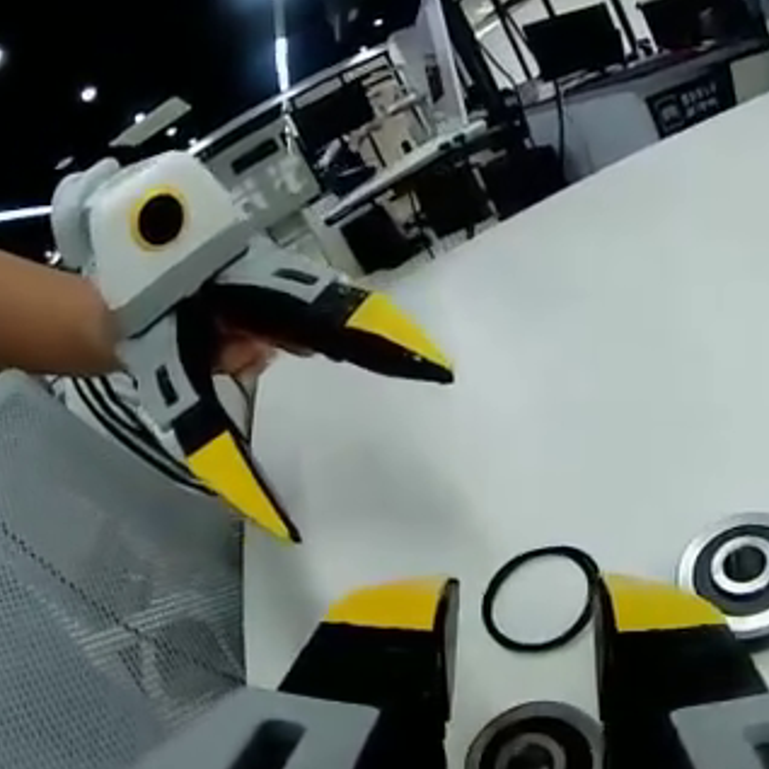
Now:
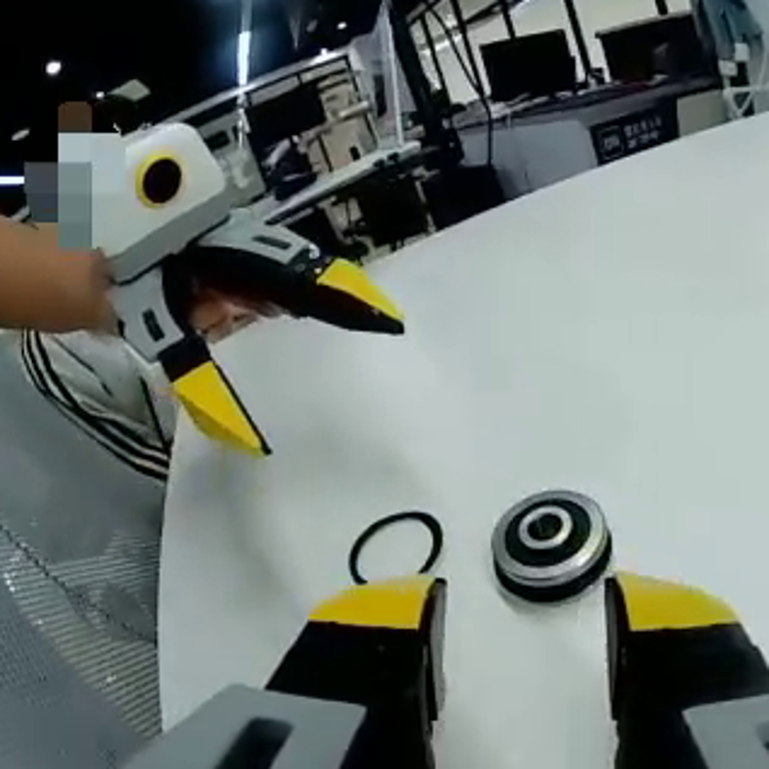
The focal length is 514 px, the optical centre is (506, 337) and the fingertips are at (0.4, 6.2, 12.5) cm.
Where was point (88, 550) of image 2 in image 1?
[161, 593]
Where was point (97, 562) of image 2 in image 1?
[172, 604]
